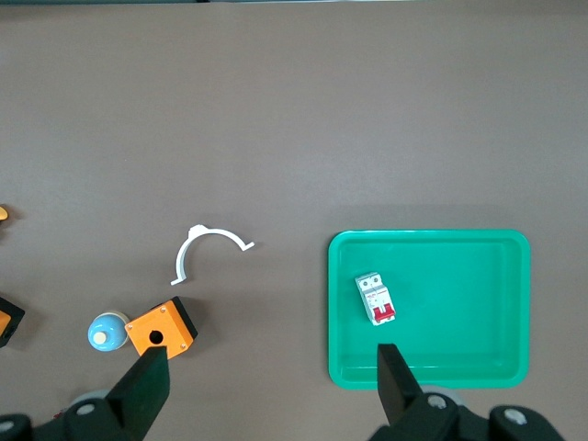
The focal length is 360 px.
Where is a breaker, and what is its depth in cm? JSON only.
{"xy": [376, 299], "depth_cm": 54.0}
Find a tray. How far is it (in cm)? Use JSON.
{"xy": [458, 321], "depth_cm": 60.5}
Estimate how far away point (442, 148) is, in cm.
59.5
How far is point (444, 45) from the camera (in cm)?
58.9
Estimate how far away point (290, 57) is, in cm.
58.8
